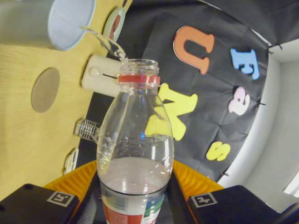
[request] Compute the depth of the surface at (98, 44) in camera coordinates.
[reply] 18.4 inches.
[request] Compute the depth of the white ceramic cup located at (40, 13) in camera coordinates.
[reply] 2.3 inches.
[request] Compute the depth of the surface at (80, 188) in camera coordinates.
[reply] 3.3 inches.
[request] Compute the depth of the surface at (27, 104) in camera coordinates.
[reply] 7.8 inches.
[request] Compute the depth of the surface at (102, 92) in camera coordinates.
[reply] 18.6 inches.
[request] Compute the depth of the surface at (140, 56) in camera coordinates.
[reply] 30.1 inches.
